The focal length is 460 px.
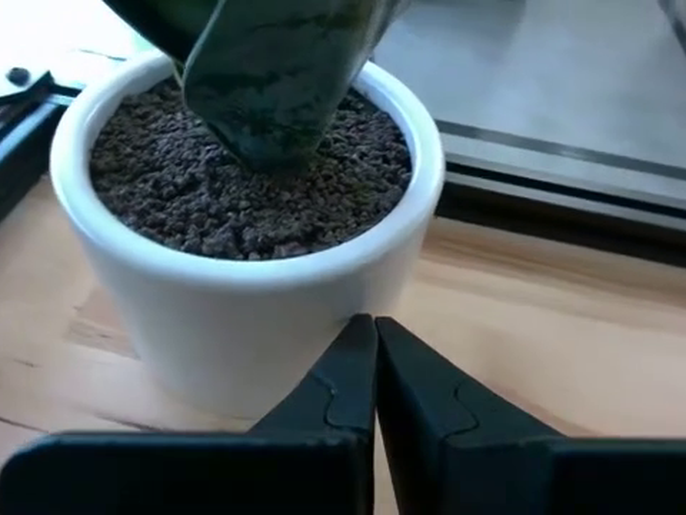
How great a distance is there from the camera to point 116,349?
0.489ft

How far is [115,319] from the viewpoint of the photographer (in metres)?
0.155

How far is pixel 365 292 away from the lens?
0.099 metres

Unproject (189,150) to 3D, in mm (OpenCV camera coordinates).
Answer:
(-37, -25, 109)

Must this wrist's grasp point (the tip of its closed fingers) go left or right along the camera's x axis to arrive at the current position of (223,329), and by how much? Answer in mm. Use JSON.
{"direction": "left", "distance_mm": 31}

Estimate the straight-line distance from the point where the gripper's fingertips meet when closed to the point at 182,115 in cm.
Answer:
7.3

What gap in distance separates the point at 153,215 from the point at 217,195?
14mm

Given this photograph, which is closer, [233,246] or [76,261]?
[233,246]

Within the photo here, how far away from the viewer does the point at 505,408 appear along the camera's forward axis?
0.065m

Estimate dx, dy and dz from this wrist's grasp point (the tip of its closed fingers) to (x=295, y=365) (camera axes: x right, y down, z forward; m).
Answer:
(-0.018, 0.007, 0.004)

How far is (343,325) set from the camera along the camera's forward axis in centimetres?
10.6

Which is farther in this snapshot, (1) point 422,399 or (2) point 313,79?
(2) point 313,79

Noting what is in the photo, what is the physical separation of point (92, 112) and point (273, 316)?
0.066 m

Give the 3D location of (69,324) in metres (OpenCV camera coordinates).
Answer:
(-0.093, 0.023, 0.153)

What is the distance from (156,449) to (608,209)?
207mm

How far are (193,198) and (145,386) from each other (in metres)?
0.074

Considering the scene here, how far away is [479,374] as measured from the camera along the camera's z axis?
0.529 feet

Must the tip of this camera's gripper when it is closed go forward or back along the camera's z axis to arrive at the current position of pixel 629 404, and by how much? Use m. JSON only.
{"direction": "forward", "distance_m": 0.052}

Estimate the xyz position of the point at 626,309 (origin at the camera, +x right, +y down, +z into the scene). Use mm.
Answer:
(113, 21, 187)

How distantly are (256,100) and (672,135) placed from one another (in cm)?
199.8

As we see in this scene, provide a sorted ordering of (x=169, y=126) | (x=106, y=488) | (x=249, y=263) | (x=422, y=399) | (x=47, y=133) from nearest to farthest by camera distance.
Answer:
(x=106, y=488)
(x=422, y=399)
(x=249, y=263)
(x=169, y=126)
(x=47, y=133)

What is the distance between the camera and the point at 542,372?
6.48 inches

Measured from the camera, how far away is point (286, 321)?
0.312ft

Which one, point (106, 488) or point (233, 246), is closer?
point (106, 488)

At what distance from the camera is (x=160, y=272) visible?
8.5 centimetres

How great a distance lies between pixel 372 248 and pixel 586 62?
224.5 centimetres

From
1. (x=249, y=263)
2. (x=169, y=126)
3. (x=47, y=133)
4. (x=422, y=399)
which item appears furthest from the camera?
(x=47, y=133)
